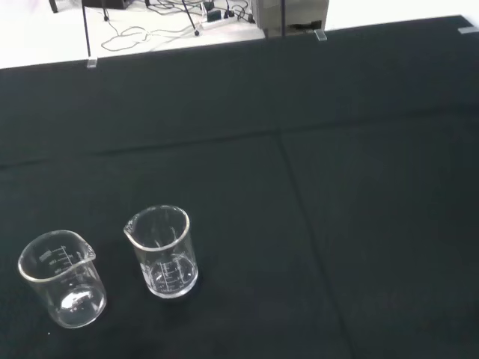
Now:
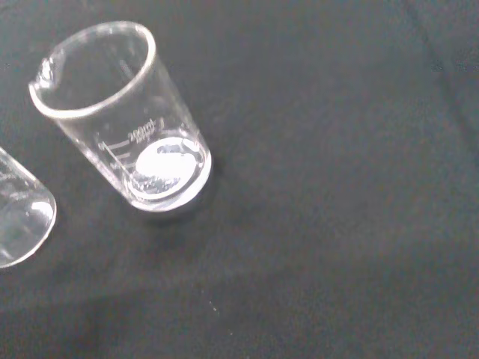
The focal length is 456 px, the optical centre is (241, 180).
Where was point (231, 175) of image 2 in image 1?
[208, 280]
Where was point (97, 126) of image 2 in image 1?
[160, 255]
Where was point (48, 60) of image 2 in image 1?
[132, 221]
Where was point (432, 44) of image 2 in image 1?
[307, 219]
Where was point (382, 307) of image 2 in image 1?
[281, 344]
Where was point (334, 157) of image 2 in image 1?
[260, 273]
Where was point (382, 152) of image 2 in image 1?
[283, 272]
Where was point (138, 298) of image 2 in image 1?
[162, 343]
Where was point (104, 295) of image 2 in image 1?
[142, 341]
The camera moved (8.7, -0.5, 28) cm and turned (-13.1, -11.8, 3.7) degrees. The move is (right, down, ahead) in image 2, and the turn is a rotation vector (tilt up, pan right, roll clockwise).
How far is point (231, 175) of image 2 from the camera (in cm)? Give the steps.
Same point in image 1: (208, 280)
Lens distortion: small
Without the rotation = (208, 280) rotated by (13.1, 11.8, -3.7) degrees = (305, 173)
Disparity in x = 305 − 231 = 74 px
Pixels from centre = 305 − 241 = 64 px
Depth = (focal length × move right − pixels from centre × move ahead) ÷ disparity = (456 × 8.7 − 64 × 28) ÷ 74 = (3967.2 − 1792) ÷ 74 = 2175.2 ÷ 74 = 29.4 cm
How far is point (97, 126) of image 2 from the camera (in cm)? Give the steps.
Same point in image 1: (160, 255)
Lens distortion: small
Without the rotation = (160, 255) rotated by (13.1, 11.8, -3.7) degrees = (257, 151)
Disparity in x = 257 − 97 = 160 px
Pixels from centre = 257 − 241 = 16 px
Depth = (focal length × move right − pixels from centre × move ahead) ÷ disparity = (456 × 8.7 − 16 × 28) ÷ 160 = (3967.2 − 448) ÷ 160 = 3519.2 ÷ 160 = 22.0 cm
